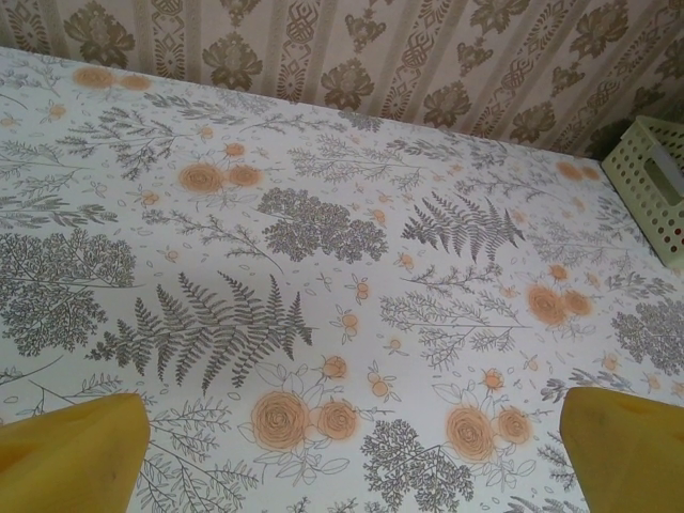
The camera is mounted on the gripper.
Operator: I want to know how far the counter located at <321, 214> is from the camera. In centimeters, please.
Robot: 41.4 cm
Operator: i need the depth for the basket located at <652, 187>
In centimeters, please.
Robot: 53.4 cm
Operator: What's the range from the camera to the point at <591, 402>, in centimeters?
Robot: 8.3 cm
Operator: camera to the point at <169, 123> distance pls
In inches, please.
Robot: 17.0 in
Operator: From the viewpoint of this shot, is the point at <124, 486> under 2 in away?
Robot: no
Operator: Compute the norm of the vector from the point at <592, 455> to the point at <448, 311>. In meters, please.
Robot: 0.305 m
